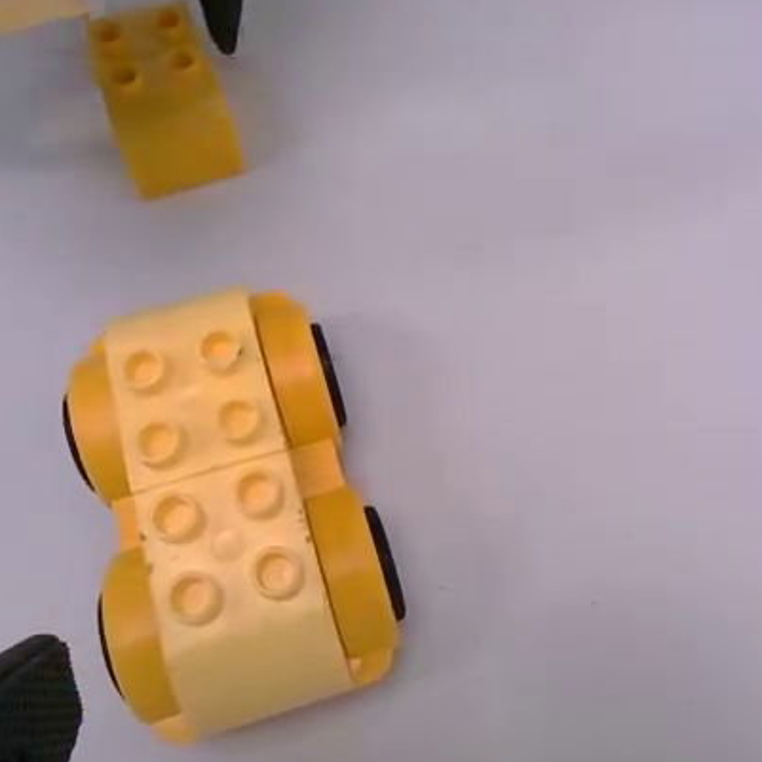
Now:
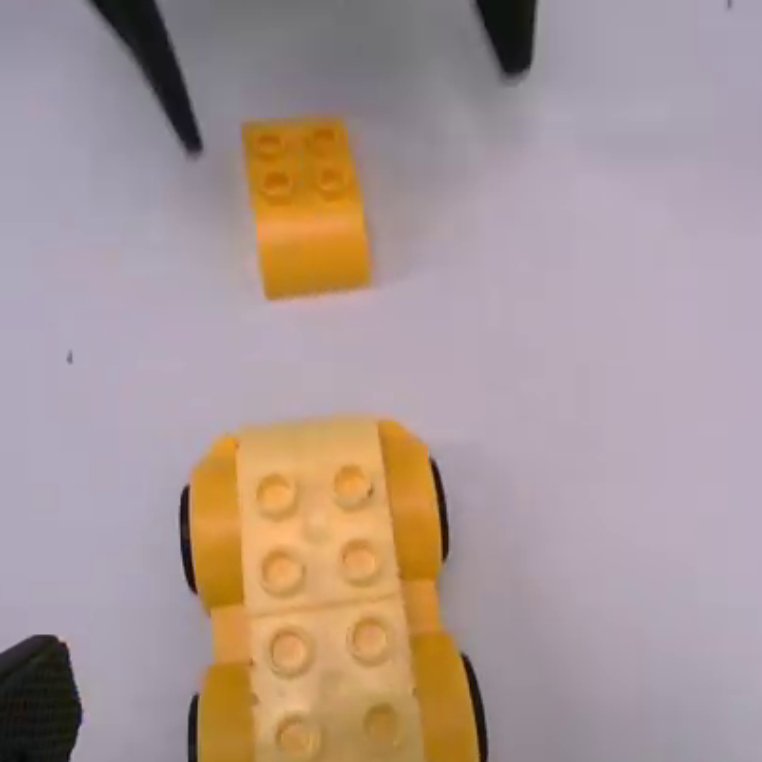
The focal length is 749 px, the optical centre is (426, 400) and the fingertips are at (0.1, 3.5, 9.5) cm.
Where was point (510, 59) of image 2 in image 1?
out of view
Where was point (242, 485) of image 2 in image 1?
[111, 368]
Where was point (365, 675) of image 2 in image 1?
[256, 529]
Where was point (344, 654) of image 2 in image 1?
[232, 512]
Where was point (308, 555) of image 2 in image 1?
[185, 423]
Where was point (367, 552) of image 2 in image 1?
[245, 410]
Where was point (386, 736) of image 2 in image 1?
[284, 584]
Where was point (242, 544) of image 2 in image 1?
[119, 424]
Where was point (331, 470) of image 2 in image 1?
[198, 338]
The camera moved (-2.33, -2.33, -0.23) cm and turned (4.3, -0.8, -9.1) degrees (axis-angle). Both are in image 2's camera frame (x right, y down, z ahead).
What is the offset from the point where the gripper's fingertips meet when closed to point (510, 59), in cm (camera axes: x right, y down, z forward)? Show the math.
In image 1: out of view, so can't triangulate
Depth: about 21.5 cm
Right of the camera = (x - centre x) * depth / focal length = (510 - 426) * 21.5 / 749 = 2.4 cm
Down from the camera = (y - centre y) * depth / focal length = (59 - 400) * 21.5 / 749 = -9.8 cm
Offset = (right, down, depth) - fingertips = (2.4, -9.8, 21.5) - (0.1, 3.5, 9.5) = (2.3, -13.3, 12.0) cm
Between the fingers? no
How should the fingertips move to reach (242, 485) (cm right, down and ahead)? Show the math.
In image 1: (111, 368)
Lens distortion: small
Without the rotation = (111, 368) rotated by (-4.3, 0.8, 9.1) degrees = (129, 376)
Parallax in x = 129 - 242 = -113 px
Pixels from centre = 129 - 426 = -297 px
Depth = (focal length * move right - pixels from centre * move ahead) / parallax = (749 * (-2.33) - (-297) * (-0.23)) / (-113) = (-1745.17 - 68.31) / (-113) = -1813.48 / (-113) = 16.0 cm
Right of the camera = (x - centre x) * depth / focal length = (242 - 426) * 16.0 / 749 = -3.9 cm
Down from the camera = (y - centre y) * depth / focal length = (485 - 400) * 16.0 / 749 = 1.8 cm
Offset = (right, down, depth) - fingertips = (-3.9, 1.8, 16.0) - (0.1, 3.5, 9.5) = (-4.0, -1.7, 6.5) cm
Between the fingers? no
